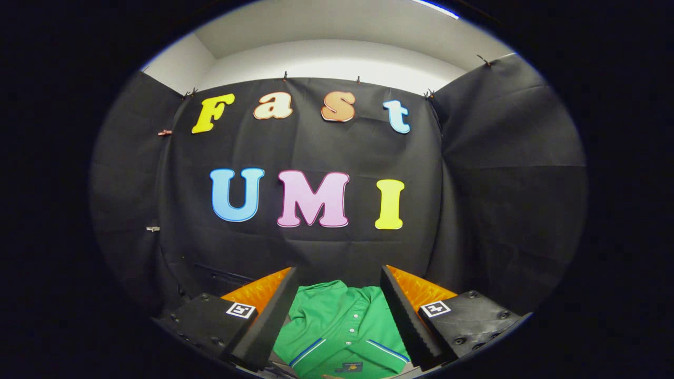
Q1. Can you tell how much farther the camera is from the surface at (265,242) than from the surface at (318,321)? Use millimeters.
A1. 526

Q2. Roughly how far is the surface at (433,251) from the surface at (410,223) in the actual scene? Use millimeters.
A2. 247

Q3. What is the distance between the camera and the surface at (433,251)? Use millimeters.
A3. 847

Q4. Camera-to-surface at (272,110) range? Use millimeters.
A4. 824

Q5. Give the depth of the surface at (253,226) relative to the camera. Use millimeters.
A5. 764

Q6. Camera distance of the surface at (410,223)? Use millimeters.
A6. 872

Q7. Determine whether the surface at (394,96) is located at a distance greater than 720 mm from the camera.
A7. yes

